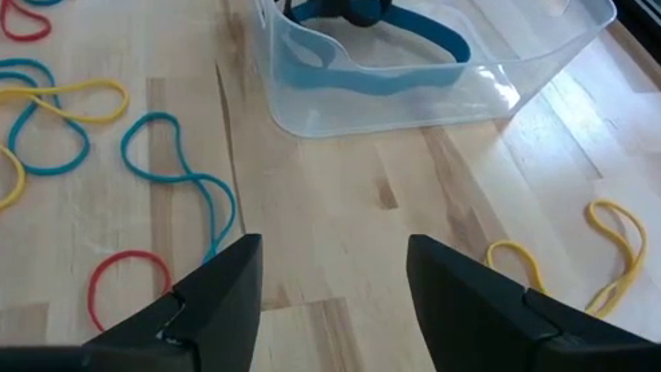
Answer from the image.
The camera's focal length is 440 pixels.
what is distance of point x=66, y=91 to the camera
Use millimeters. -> Depth: 244 mm.
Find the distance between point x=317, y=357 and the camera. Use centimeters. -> The camera is 19.2 cm from point x=317, y=357.
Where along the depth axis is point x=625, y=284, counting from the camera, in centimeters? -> Estimated at 24.5 cm.
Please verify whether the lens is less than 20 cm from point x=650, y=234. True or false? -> False.
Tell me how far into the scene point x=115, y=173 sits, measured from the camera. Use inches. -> 8.7 in.
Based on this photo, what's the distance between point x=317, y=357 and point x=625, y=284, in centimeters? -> ~17.6 cm
